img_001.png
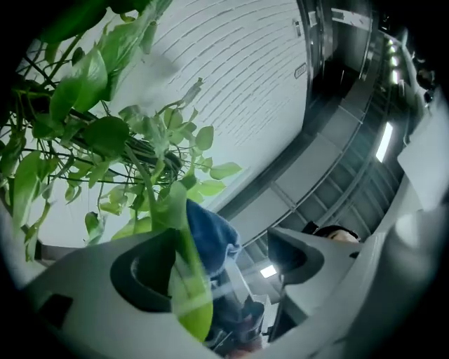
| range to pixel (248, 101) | 0.78 m |
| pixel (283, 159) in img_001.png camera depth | 2.09 m |
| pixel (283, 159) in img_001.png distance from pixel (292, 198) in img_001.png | 0.92 m |
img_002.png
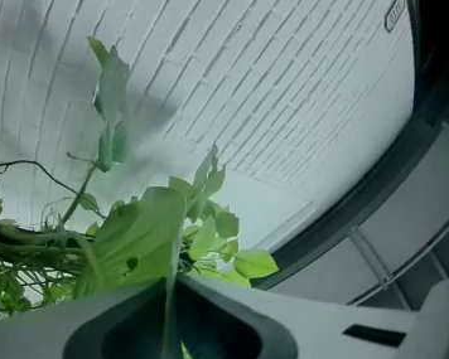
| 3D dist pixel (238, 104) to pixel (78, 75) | 0.54 m |
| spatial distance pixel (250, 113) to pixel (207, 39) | 0.33 m |
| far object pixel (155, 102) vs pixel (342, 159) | pixel (342, 159) |
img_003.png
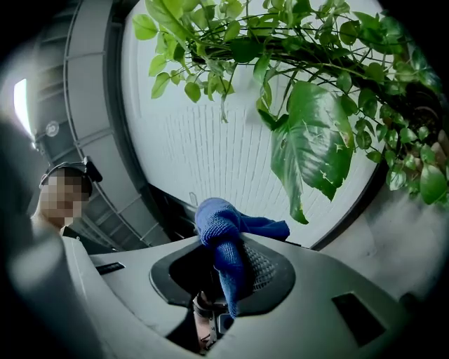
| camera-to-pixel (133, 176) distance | 1.86 m |
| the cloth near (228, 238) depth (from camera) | 0.09 m |
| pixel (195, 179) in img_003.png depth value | 1.33 m |
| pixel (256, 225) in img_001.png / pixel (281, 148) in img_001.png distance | 1.58 m |
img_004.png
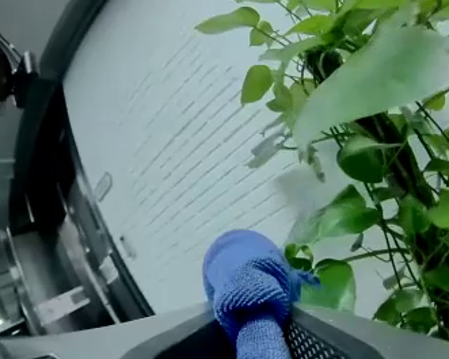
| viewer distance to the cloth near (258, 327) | 0.07 m |
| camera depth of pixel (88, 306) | 2.35 m |
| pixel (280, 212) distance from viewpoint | 0.86 m |
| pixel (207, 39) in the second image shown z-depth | 0.49 m |
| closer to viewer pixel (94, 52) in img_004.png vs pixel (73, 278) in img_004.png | pixel (94, 52) in img_004.png |
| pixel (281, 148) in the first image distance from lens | 1.92 m |
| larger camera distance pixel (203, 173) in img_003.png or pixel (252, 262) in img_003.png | pixel (203, 173) in img_003.png |
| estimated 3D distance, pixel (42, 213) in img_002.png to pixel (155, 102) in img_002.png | 0.72 m |
